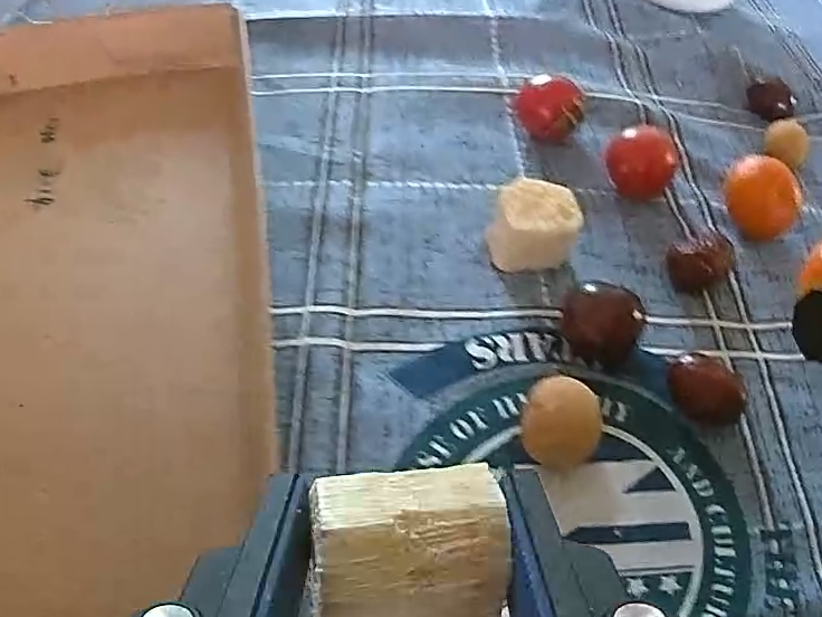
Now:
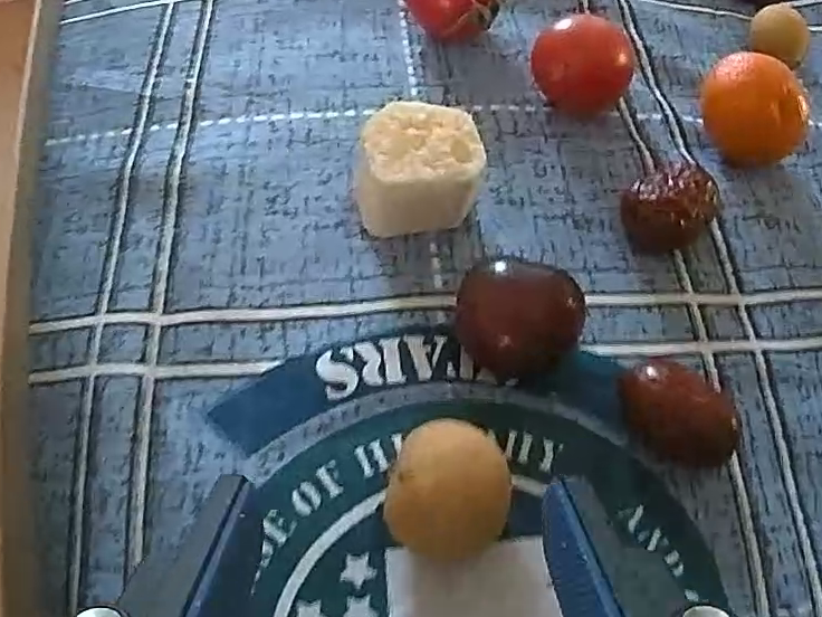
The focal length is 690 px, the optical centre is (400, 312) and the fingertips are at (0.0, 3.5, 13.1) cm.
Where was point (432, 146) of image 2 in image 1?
[546, 209]
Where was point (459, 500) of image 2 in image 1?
[569, 434]
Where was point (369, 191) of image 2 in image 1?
[501, 237]
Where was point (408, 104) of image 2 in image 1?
[528, 180]
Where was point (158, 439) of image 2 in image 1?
[355, 389]
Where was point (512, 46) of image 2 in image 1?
[590, 146]
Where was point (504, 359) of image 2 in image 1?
[592, 351]
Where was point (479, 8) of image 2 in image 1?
[569, 117]
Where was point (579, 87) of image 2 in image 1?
[638, 179]
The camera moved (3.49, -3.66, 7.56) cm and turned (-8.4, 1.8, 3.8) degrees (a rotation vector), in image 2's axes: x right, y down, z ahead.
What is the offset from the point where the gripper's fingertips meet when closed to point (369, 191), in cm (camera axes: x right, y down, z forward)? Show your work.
Same point in image 1: (501, 237)
Lens distortion: small
Without the rotation = (501, 237) rotated by (8.4, -1.8, -3.8) degrees = (473, 127)
Shift in x = 473 - 369 = 104 px
Pixels from centre = 473 - 400 = 73 px
Depth = (focal length * move right - pixels from centre * move ahead) / shift = (690 * 3.49 - 73 * 7.56) / 104 = (2408.1 - 551.88) / 104 = 1856.22 / 104 = 17.8 cm
Right of the camera = (x - centre x) * depth / focal length = (369 - 400) * 17.8 / 690 = -0.8 cm
Down from the camera = (y - centre y) * depth / focal length = (191 - 312) * 17.8 / 690 = -3.1 cm
Offset = (right, down, depth) - fingertips = (-0.8, -3.1, 17.8) - (0.0, 3.5, 13.1) = (-0.8, -6.6, 4.7) cm
Is that point where the fingertips would close? no
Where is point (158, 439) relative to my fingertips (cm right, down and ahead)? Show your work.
Same point in image 1: (355, 389)
Lens distortion: too large to triangulate
Depth by eye: about 15.2 cm
Right of the camera: about -5.6 cm
Down from the camera: about 3.0 cm
Offset = (right, down, depth) - fingertips = (-5.6, 3.0, 15.2) - (0.0, 3.5, 13.1) = (-5.6, -0.5, 2.1) cm
Is that point where the fingertips would close? no
